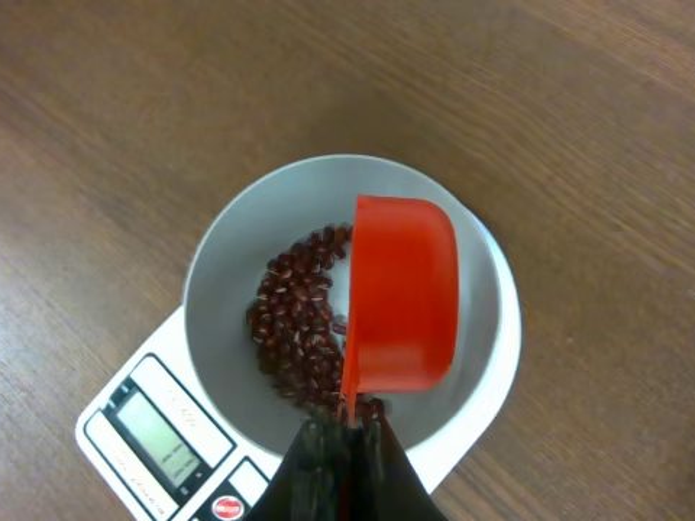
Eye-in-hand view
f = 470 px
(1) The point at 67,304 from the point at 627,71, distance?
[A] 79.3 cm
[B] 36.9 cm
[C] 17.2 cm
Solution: [B]
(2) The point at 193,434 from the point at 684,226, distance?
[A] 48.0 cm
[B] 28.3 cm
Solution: [B]
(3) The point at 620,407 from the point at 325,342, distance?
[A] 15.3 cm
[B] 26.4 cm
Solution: [A]
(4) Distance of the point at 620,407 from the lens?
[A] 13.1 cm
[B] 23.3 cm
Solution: [B]
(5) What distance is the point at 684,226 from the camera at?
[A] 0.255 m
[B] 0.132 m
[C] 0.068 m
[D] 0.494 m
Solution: [A]
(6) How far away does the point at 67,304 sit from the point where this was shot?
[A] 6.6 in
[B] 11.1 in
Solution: [B]
